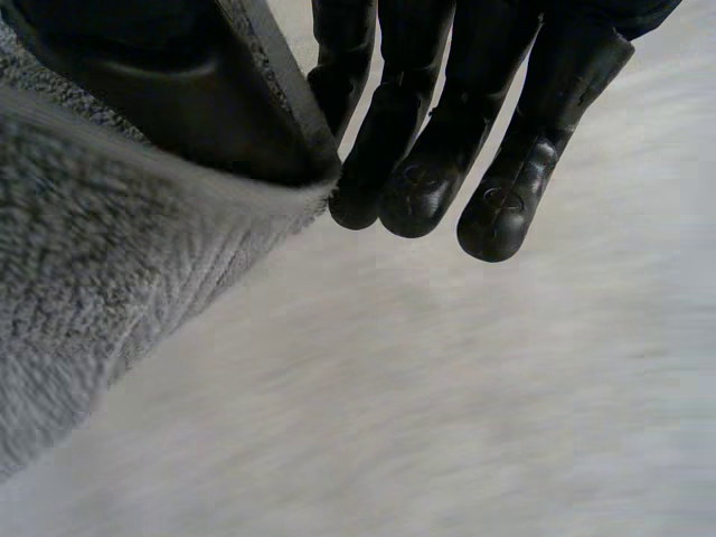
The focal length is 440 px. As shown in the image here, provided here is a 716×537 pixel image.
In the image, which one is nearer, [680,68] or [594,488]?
[594,488]

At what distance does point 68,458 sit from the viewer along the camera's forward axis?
1.522 ft

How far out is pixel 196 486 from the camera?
47.6cm

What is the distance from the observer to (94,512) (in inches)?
18.13

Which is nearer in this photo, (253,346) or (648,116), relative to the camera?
(253,346)

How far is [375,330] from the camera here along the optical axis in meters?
0.526

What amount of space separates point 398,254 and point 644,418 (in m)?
0.384

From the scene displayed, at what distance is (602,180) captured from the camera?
605 mm

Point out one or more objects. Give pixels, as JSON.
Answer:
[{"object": "towel", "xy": [102, 281]}]

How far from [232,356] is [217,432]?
8.4 centimetres

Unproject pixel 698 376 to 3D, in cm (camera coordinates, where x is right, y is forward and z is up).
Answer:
(46.1, 58.4, -14.9)

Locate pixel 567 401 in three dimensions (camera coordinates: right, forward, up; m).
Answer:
(0.268, 0.549, -0.171)

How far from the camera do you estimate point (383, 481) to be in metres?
0.500

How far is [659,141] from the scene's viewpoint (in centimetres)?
62.9

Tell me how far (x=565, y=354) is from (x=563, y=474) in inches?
5.73

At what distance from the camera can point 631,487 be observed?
1.782 ft

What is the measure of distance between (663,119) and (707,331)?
12.11 inches
